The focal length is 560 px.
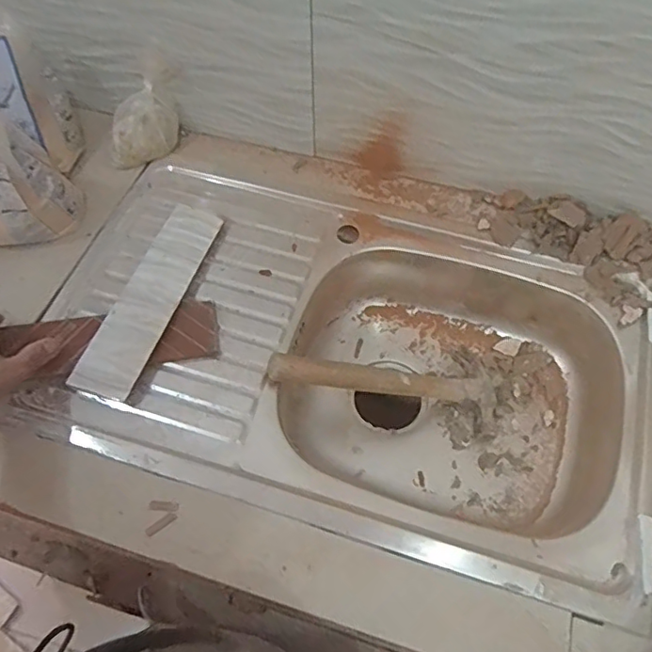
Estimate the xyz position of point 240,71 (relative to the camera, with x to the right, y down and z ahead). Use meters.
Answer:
(-0.119, -0.355, 0.802)

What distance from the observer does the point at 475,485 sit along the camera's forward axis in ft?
2.431

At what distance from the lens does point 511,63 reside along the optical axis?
669mm

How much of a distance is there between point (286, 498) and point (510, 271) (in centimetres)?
43.5

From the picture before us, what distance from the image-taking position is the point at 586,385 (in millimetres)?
773

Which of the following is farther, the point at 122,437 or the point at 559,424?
the point at 559,424

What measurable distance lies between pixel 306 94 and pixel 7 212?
1.392ft

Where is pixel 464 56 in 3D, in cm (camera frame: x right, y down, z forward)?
(16.2, -31.4, 67.1)

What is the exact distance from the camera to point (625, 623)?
1.759 feet

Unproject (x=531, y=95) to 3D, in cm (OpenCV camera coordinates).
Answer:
(25.1, -28.0, 69.7)

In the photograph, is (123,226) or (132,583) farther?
(123,226)

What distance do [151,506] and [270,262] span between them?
1.153 feet

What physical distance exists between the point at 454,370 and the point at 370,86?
40.4 centimetres

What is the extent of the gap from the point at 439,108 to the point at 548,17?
6.20 inches

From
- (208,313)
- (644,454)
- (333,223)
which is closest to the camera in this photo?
(644,454)

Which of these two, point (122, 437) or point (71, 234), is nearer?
point (122, 437)

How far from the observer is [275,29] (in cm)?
73.2

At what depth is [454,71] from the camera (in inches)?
27.07

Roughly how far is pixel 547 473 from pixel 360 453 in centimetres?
25.0

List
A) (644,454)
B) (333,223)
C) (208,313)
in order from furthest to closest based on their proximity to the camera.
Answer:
(333,223), (208,313), (644,454)

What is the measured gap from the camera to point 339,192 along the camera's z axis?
83.1 cm

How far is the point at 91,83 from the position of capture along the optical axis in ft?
2.907

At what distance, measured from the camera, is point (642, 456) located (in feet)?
2.064
